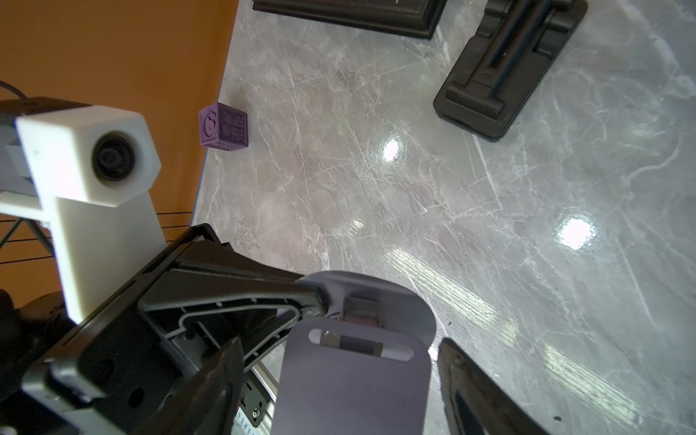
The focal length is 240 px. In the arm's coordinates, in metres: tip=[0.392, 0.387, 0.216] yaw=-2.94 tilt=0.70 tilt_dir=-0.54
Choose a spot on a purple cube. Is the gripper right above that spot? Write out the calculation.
Purple cube: at (224, 125)
Where the gripper would land: (439, 261)
Error right in the picture ~ -0.316 m
Error up in the picture ~ 0.173 m
Picture right, in the arm's axes = (cos(yaw), sin(yaw)) = (cos(-2.94), sin(-2.94)) = (-0.980, -0.200)
Picture up, in the arm's axes = (-sin(yaw), cos(yaw)) = (0.200, -0.980)
Move = error right * picture right + error up * picture up = -0.316 * (-0.980, -0.200) + 0.173 * (0.200, -0.980) = (0.344, -0.106) m
Target = tip + move = (0.392, 0.387) + (0.344, -0.106) = (0.736, 0.281) m
Length of the move = sqrt(0.344**2 + (-0.106)**2) = 0.360 m
Lined up (within 0.02 m)? 0.360 >= 0.02, so no
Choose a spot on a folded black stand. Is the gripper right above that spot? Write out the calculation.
Folded black stand: at (504, 67)
Where the gripper would land: (439, 261)
Error right in the picture ~ 0.055 m
Error up in the picture ~ 0.162 m
Picture right, in the arm's axes = (cos(yaw), sin(yaw)) = (cos(-2.94), sin(-2.94)) = (-0.980, -0.200)
Picture up, in the arm's axes = (-sin(yaw), cos(yaw)) = (0.200, -0.980)
Move = error right * picture right + error up * picture up = 0.055 * (-0.980, -0.200) + 0.162 * (0.200, -0.980) = (-0.021, -0.170) m
Target = tip + move = (0.392, 0.387) + (-0.021, -0.170) = (0.371, 0.217) m
Length of the move = sqrt((-0.021)**2 + (-0.170)**2) = 0.171 m
Lined up (within 0.02 m)? 0.171 >= 0.02, so no
